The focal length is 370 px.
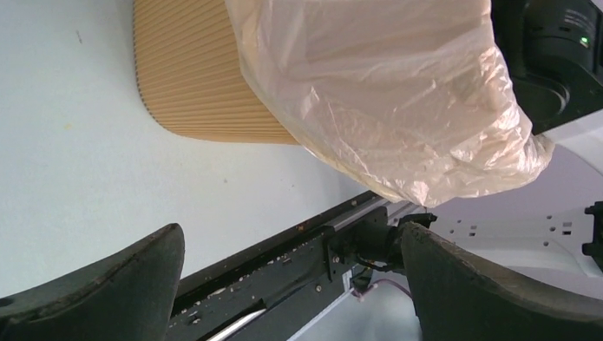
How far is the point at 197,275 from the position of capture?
1.304 ft

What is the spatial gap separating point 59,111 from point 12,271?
0.13 metres

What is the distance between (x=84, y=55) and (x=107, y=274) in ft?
0.93

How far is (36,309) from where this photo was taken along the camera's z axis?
0.216 ft

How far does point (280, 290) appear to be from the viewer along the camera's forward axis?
49.6cm

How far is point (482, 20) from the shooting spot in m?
0.14

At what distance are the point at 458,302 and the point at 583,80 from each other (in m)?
0.21

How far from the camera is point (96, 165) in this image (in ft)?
1.04

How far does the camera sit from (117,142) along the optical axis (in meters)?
0.33

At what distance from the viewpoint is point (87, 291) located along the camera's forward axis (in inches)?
3.13

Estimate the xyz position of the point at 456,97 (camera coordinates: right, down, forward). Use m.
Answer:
(0.066, -0.031, 0.162)

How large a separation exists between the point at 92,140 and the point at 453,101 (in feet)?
0.94

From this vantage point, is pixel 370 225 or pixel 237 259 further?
pixel 370 225

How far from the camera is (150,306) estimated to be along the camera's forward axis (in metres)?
0.11

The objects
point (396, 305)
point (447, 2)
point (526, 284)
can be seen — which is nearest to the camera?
point (526, 284)

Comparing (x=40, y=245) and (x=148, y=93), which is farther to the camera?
(x=148, y=93)

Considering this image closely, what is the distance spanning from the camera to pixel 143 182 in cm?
35.0

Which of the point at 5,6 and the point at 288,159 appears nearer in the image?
the point at 5,6

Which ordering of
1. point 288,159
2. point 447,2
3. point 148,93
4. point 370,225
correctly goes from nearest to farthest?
1. point 447,2
2. point 148,93
3. point 288,159
4. point 370,225

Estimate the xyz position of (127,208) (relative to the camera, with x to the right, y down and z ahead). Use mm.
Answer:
(-160, 35, 338)

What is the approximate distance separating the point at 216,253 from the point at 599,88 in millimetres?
366

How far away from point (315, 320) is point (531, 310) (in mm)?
529

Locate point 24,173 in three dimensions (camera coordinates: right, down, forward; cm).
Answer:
(-20.9, 0.3, 27.6)
